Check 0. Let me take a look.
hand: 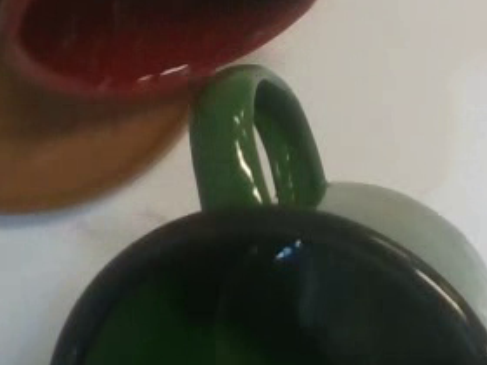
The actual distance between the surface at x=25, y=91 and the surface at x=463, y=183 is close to 16 cm.
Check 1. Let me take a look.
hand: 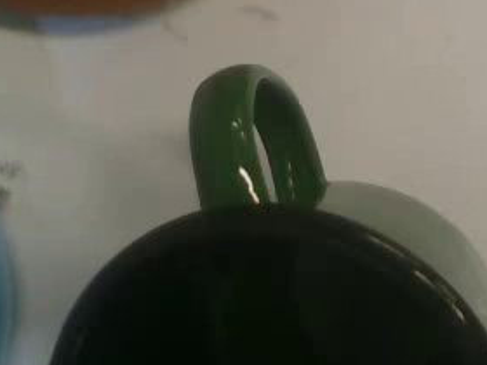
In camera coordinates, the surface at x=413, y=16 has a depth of 29 cm.
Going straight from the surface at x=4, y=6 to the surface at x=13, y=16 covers 1 cm.
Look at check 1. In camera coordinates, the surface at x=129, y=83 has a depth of 31 cm.
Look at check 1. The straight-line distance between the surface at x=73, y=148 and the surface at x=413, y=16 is 10 cm.
